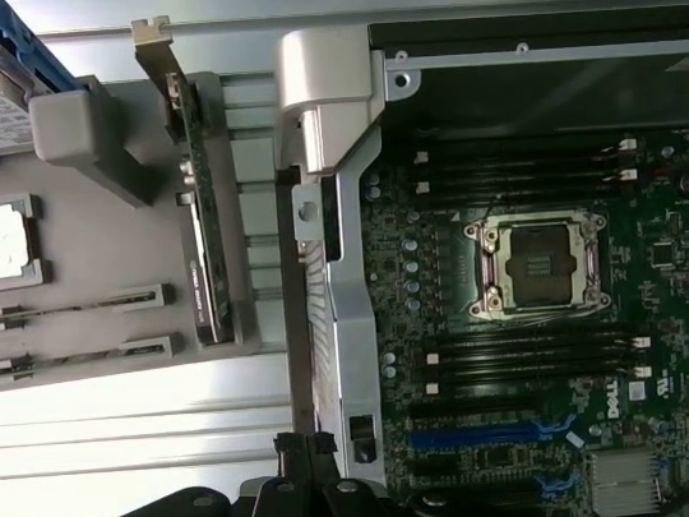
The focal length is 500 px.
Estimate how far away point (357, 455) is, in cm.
20.5
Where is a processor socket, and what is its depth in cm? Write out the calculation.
Location: (540, 272)
Endpoints: (478, 269), (597, 261)
Size in pixels = √((597 - 478)² + (269 - 261)²) = 119 px
Physical size ≈ 8.5 cm
Distance from the camera = focal length · physical size / size in pixels = 500 · 8.5 / 119 = 35.7 cm
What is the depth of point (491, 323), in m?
0.355
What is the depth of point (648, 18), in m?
0.204
